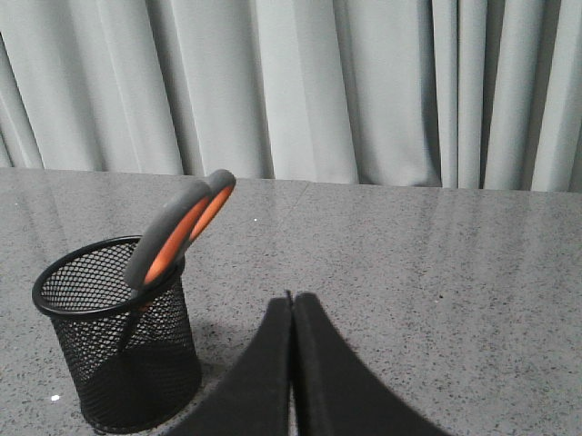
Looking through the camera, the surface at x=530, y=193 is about 0.559 meters away.
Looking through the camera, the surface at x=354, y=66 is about 0.604 meters away.
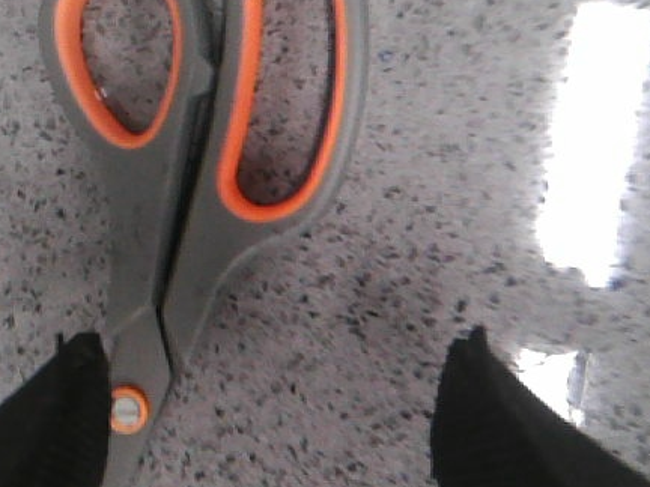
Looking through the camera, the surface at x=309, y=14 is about 0.173 meters away.
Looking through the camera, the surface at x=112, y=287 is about 0.178 meters away.
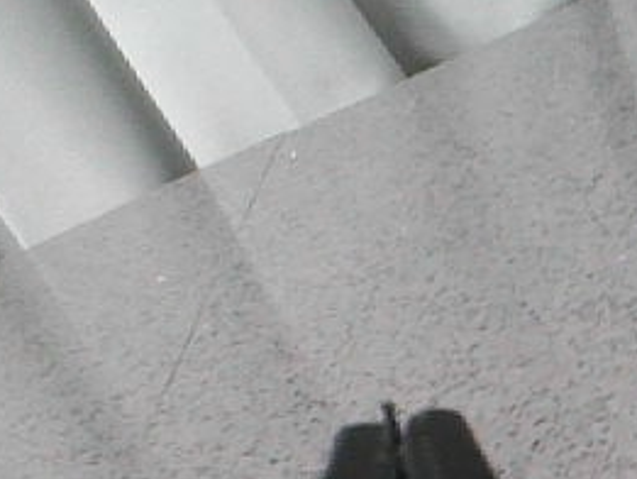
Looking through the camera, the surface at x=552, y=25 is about 0.554 meters away.
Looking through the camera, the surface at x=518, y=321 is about 0.340 meters away.
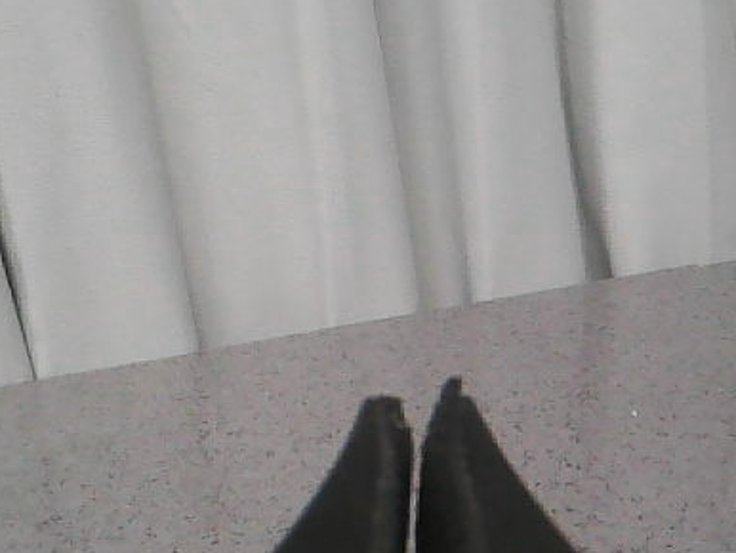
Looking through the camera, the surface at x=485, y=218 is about 0.677 meters away.
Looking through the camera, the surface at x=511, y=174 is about 0.670 meters away.
